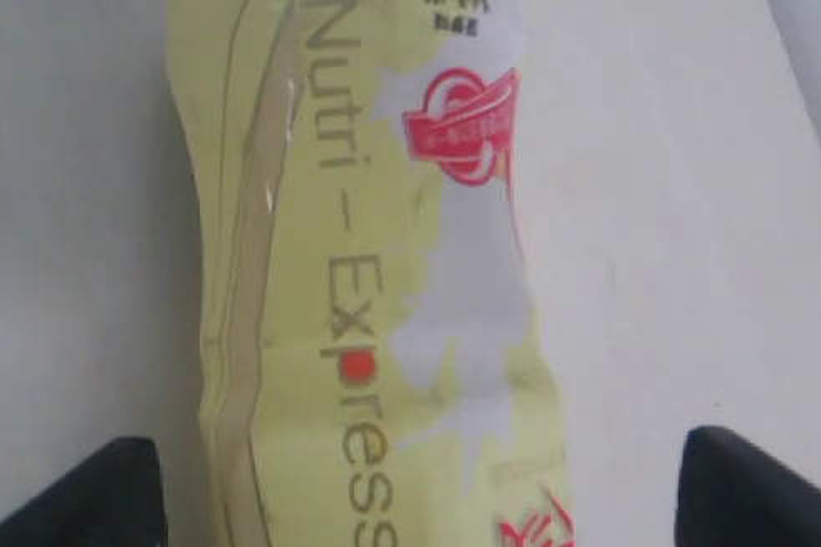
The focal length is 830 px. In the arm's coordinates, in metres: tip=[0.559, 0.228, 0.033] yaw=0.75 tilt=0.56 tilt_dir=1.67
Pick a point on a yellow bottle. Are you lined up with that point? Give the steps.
Yellow bottle: pixel (366, 314)
Going straight down, the gripper lands at: (422, 494)
Error right in the picture ≈ -0.007 m
Error up in the picture ≈ 0.026 m
Picture right, in the arm's axes = (cos(yaw), sin(yaw)) = (cos(0.75), sin(0.75)) = (0.732, 0.682)
Picture up, in the arm's axes = (-sin(yaw), cos(yaw)) = (-0.682, 0.732)
Move = error right * picture right + error up * picture up = -0.007 * (0.732, 0.682) + 0.026 * (-0.682, 0.732) = (-0.023, 0.014) m
Target = tip + move = (0.559, 0.228) + (-0.023, 0.014) = (0.536, 0.242) m
Length of the move = sqrt((-0.023)^2 + 0.014^2) = 0.027 m
Lined up (within 0.02 m)? 0.027 >= 0.02, so no
